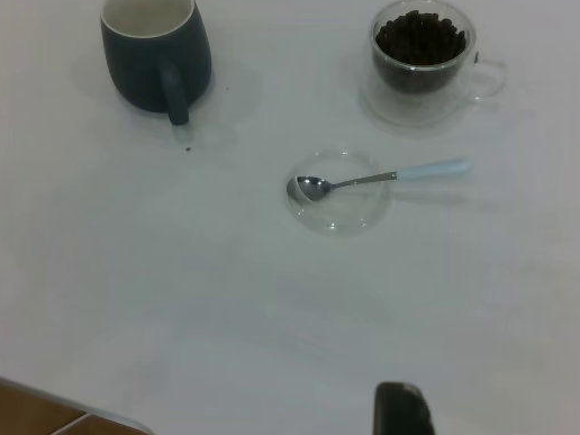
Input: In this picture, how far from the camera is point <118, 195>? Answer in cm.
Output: 56.2 cm.
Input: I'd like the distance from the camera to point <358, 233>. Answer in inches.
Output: 21.3 in.
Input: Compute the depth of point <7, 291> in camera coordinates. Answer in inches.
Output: 20.3 in.
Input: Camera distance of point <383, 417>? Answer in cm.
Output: 10.9 cm.
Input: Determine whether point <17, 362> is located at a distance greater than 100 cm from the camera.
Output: No.
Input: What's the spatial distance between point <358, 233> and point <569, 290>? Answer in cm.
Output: 16.0 cm.
